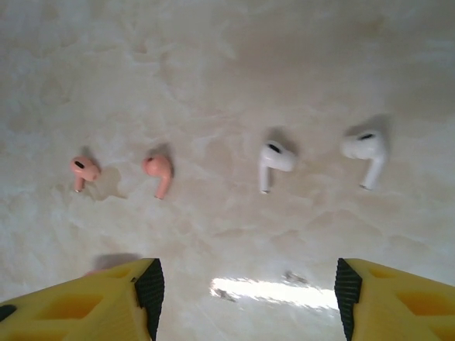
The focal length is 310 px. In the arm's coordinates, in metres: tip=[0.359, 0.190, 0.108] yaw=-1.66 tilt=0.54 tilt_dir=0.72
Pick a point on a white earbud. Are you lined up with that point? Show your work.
White earbud: pixel (367, 146)
Where the gripper would land: (313, 203)
Offset right in the picture ≈ 0.030 m
Offset up in the picture ≈ 0.035 m
Picture right, in the arm's axes = (cos(yaw), sin(yaw)) = (cos(-1.66), sin(-1.66)) = (-0.089, -0.996)
Picture up, in the arm's axes = (-sin(yaw), cos(yaw)) = (0.996, -0.089)
Move = offset right × picture right + offset up × picture up = 0.030 × (-0.089, -0.996) + 0.035 × (0.996, -0.089) = (0.032, -0.033) m
Target = tip + move = (0.359, 0.190) + (0.032, -0.033) = (0.391, 0.157) m
Length of the move = √(0.032² + (-0.033)²) = 0.046 m
Lined up (within 0.02 m)? 0.046 ≥ 0.02, so no
